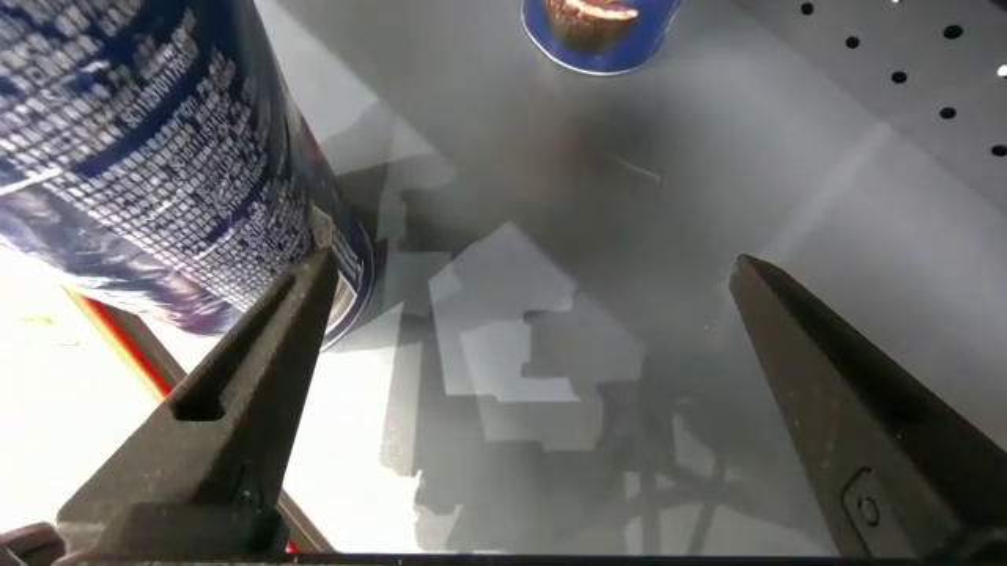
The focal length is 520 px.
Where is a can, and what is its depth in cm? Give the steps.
Pixel: (600, 36)
Opposite edges: (532, 37), (661, 37)
Apparent span = 661 − 532 = 129 px
True span ≈ 5.6 cm
Depth = focal length × true span ÷ apparent span = 520 × 5.6 ÷ 129 = 22.6 cm
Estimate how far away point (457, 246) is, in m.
0.203
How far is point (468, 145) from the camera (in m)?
0.220
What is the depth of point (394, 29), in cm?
23.9
